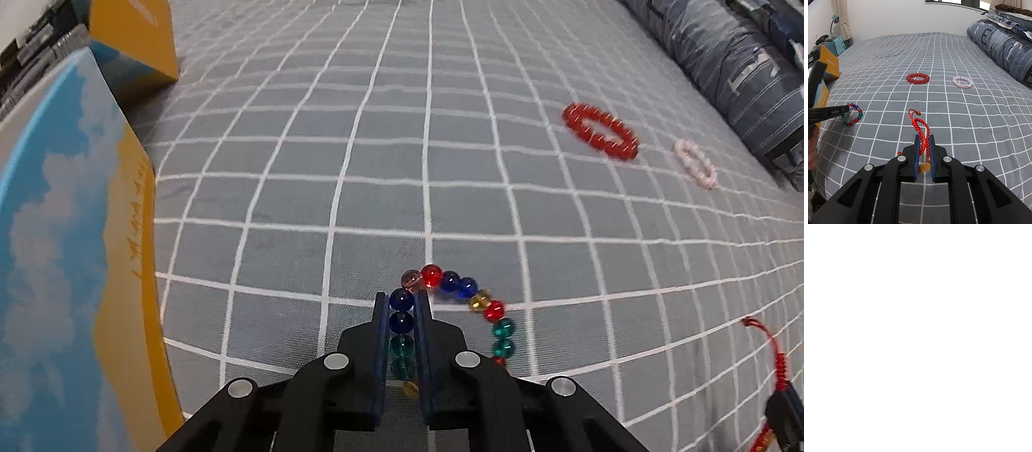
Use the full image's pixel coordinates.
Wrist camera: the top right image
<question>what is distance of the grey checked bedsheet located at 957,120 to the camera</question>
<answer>approx. 0.216 m</answer>
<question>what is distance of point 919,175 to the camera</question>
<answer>approx. 0.145 m</answer>
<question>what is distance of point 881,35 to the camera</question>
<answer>approx. 0.945 m</answer>
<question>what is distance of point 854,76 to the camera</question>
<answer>approx. 0.410 m</answer>
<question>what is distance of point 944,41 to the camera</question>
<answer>approx. 0.753 m</answer>
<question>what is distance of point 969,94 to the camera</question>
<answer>approx. 0.273 m</answer>
